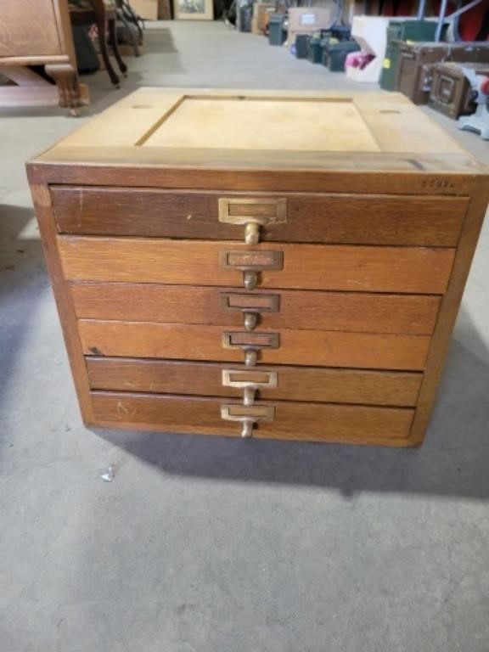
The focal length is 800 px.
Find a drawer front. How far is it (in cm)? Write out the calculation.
Location: (261, 213)
Edges: (54, 210), (462, 220)
Apparent size = sqrt((462 - 54)^2 + (220 - 210)^2) = 408 px
True size ≈ 39.0 cm
Distance from the camera = focal length * true size / apparent size = 800 * 39.0 / 408 = 76.5 cm
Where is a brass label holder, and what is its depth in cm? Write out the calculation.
Location: (252, 214)
Edges: (218, 213), (286, 215)
Apparent size = sqrt((286 - 218)^2 + (215 - 213)^2) = 68 px
True size ≈ 6.5 cm
Distance from the camera = focal length * true size / apparent size = 800 * 6.5 / 68 = 76.5 cm
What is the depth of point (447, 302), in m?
0.80
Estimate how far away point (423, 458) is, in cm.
92.1
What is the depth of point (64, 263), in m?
0.82
